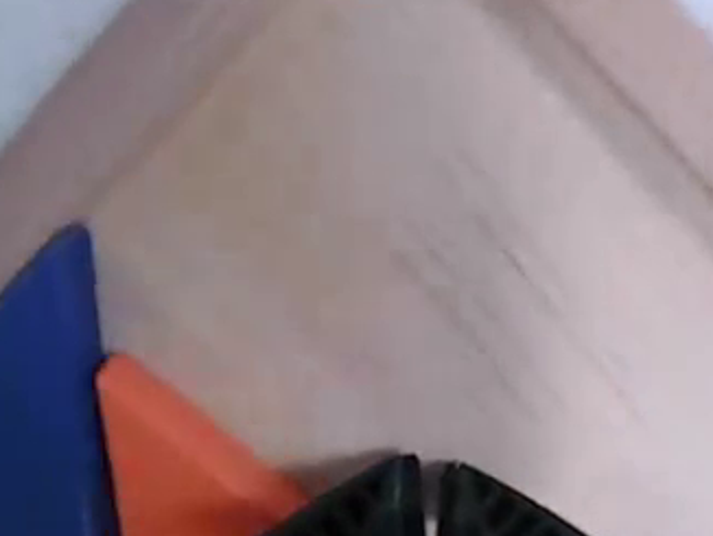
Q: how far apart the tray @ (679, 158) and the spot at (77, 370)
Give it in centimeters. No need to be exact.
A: About 8 cm, straight-line.
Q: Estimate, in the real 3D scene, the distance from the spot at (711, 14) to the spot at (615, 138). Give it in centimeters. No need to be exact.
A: approx 2 cm
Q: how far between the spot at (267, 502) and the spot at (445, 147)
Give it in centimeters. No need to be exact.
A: Just about 5 cm.
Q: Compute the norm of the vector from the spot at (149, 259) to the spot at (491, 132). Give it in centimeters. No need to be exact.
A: 5 cm or so.
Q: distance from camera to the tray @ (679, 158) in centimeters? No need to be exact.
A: Roughly 12 cm.
